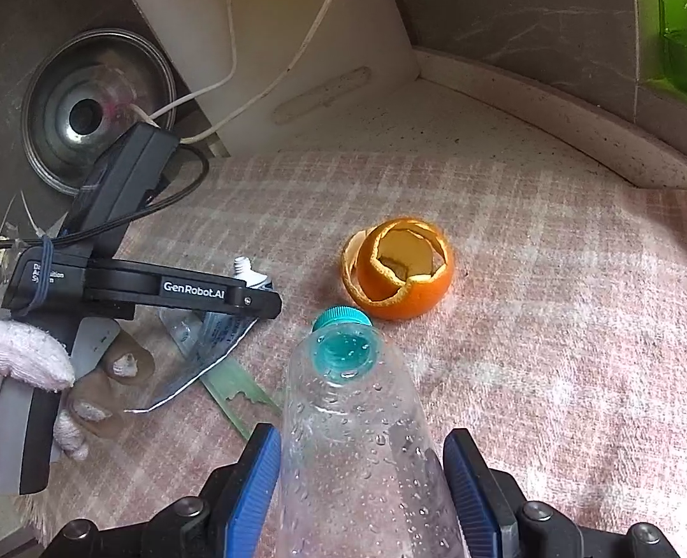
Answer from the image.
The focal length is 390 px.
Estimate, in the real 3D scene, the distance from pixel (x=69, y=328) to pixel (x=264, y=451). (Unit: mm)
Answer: 102mm
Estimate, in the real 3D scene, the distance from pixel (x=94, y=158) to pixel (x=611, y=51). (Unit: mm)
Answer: 767mm
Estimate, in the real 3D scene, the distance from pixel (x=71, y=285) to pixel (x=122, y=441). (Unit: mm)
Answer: 215mm
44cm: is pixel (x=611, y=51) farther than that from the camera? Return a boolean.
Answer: false
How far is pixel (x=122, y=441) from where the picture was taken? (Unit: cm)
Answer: 28.0cm
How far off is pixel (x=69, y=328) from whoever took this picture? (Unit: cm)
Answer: 13.3cm
